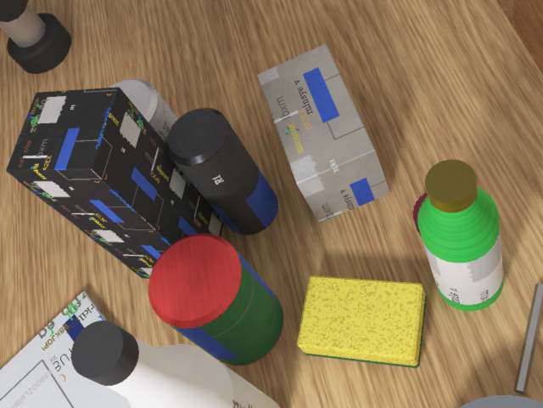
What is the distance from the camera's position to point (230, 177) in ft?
1.768

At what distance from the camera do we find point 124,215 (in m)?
0.505

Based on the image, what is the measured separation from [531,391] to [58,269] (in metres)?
0.448

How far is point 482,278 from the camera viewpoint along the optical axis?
47.3cm

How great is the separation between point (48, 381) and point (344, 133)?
34.1 centimetres

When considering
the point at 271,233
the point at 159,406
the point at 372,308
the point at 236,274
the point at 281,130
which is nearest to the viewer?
the point at 159,406

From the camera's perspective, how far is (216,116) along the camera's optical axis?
0.523 m

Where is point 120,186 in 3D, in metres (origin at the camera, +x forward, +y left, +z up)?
(0.475, 0.107, 0.012)

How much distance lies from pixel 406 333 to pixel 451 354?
4.1 cm

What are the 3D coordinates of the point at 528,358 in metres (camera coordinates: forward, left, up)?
(0.489, -0.186, -0.112)

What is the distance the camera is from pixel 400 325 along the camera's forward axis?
0.511 meters

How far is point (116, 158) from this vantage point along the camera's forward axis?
1.545ft

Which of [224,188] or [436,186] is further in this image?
[224,188]

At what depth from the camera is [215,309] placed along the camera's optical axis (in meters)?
0.473

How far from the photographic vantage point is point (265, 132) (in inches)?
26.48

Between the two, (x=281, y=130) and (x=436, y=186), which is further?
(x=281, y=130)

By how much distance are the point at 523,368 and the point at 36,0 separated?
29.64 inches

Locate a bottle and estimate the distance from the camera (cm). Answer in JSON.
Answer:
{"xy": [160, 372], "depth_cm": 37.5}
